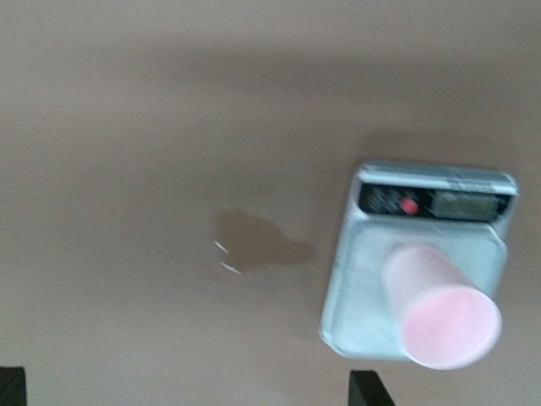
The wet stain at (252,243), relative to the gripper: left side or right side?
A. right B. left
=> A
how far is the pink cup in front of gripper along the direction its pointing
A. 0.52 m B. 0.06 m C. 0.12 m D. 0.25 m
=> D
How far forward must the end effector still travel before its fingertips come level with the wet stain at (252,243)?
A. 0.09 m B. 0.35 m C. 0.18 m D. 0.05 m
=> B
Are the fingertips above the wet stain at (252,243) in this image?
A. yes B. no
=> B
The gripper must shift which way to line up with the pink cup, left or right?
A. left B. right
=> B
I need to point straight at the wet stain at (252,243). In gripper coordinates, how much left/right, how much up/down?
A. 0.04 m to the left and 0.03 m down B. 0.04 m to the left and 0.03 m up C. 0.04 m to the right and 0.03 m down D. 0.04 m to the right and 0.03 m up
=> C
